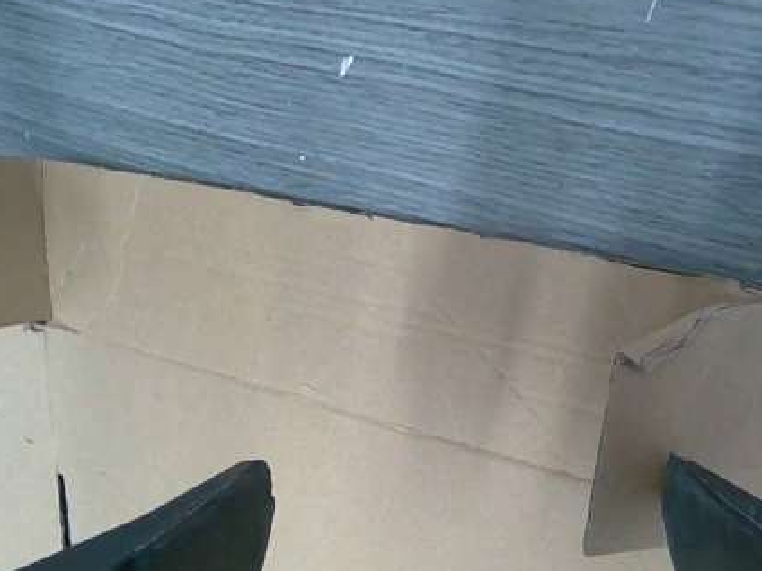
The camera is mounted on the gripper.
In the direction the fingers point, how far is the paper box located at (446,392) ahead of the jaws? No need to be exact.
Roughly 45 millimetres ahead of the tips.
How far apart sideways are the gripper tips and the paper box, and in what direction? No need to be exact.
Roughly 5 millimetres left for the paper box.
